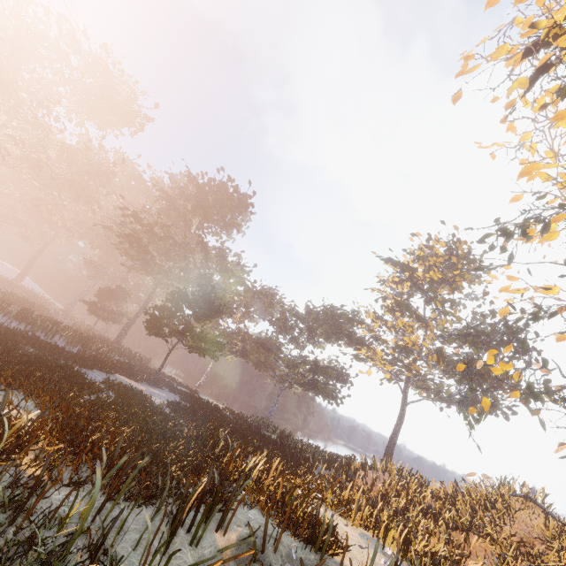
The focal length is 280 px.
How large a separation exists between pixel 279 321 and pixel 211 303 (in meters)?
17.1

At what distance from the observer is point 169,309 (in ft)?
73.0

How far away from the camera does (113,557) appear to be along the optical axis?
3994mm

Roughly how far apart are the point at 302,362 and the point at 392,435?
14.0m

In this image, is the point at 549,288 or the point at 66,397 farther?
the point at 549,288

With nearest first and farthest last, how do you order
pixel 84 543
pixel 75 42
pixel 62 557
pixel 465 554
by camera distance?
pixel 62 557
pixel 84 543
pixel 465 554
pixel 75 42

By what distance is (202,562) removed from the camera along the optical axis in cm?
458

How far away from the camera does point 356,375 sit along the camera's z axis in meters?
36.5

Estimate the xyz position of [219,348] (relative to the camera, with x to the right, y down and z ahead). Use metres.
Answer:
(-5.49, 5.65, 24.58)

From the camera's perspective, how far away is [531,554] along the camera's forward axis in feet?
41.0

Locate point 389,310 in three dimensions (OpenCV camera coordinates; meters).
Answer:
(16.16, 4.22, 42.91)

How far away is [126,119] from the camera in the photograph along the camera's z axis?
46.4 m

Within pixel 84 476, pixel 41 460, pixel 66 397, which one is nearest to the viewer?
pixel 41 460

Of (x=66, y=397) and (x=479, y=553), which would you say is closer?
(x=66, y=397)

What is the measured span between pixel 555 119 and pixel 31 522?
21.4m

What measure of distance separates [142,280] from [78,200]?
20.1m

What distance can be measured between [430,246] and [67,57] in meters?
52.9

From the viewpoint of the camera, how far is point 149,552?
3605mm

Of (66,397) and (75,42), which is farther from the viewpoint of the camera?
(75,42)

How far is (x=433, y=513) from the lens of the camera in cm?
1508

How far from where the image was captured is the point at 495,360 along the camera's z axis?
27.2 meters

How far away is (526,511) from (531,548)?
260 cm

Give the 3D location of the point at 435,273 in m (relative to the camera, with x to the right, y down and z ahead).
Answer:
(20.25, -1.23, 37.56)
